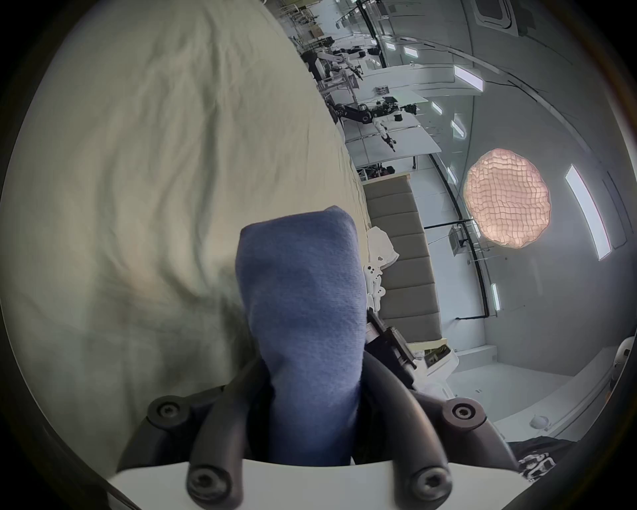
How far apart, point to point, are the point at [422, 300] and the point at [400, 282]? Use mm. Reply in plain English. It's about 167 mm.
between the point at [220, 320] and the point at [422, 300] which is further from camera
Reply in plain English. The point at [422, 300] lies farther out.
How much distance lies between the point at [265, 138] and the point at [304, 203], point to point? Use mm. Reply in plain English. That's roughly 125 mm.
